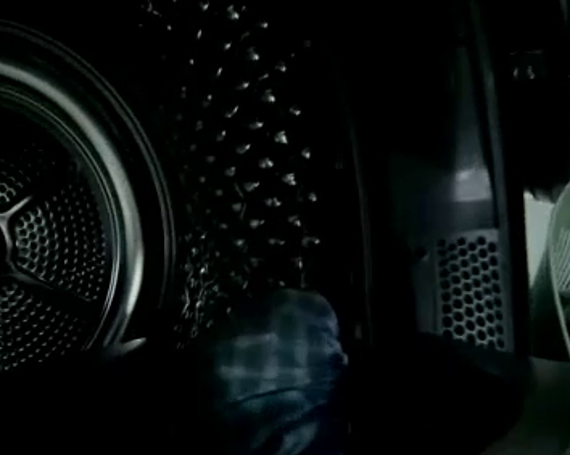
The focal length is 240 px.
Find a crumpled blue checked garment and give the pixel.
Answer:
(277, 362)

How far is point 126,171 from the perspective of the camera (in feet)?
1.10

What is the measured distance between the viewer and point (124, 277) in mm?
334

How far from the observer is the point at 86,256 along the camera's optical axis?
305 millimetres

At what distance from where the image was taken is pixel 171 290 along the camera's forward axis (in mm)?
372

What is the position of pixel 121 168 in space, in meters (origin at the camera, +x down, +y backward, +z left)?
(-0.092, -0.331, 0.255)

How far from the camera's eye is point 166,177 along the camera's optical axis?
1.178 ft

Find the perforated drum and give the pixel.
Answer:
(242, 98)

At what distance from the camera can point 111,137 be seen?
12.25 inches

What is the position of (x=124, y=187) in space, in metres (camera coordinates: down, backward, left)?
(-0.062, -0.337, 0.251)

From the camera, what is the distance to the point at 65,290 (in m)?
0.27

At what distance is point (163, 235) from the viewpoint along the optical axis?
376mm
